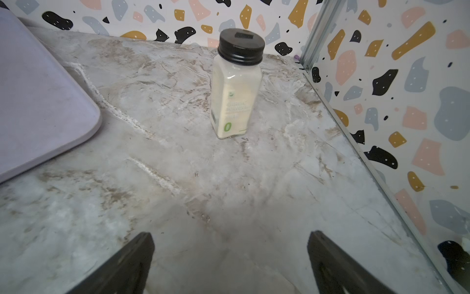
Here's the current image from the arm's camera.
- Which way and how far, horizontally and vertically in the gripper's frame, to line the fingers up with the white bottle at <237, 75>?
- Right by 0.004 meters; up by 0.075 meters.
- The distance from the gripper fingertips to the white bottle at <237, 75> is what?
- 0.125 meters.
